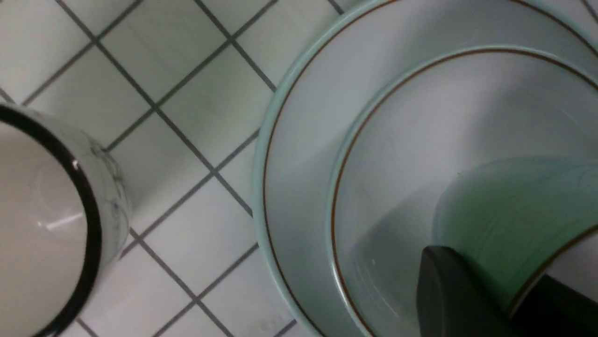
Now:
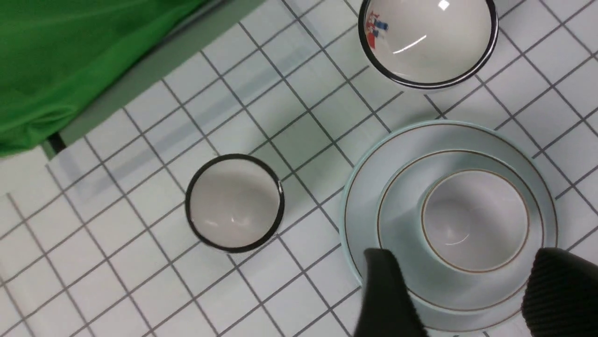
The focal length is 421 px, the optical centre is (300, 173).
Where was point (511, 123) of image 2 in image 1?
out of view
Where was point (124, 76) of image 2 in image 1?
out of view
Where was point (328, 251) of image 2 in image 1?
[241, 255]
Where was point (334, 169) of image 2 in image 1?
[236, 96]
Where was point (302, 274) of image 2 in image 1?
[195, 304]
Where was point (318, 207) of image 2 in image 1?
[213, 174]
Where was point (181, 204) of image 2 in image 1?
out of view
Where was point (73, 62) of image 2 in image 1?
out of view
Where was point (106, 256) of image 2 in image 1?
out of view
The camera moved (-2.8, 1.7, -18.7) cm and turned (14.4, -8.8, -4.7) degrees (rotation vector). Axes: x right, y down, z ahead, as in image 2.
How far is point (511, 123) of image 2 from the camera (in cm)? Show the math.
Same point in image 1: out of view, so can't triangulate
Estimated depth ~ 37.8 cm
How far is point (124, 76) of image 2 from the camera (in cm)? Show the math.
Same point in image 1: out of view, so can't triangulate
Estimated depth ~ 40.4 cm
